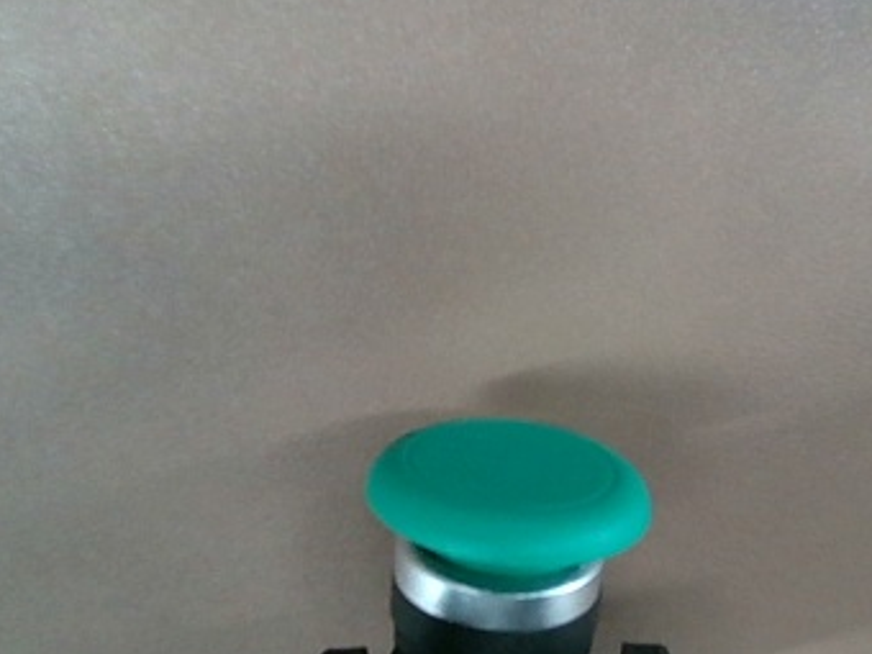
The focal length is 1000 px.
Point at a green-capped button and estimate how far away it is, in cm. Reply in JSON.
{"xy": [511, 496], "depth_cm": 13.2}
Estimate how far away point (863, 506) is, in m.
0.170
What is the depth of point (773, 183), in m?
0.153
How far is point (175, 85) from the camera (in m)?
0.145
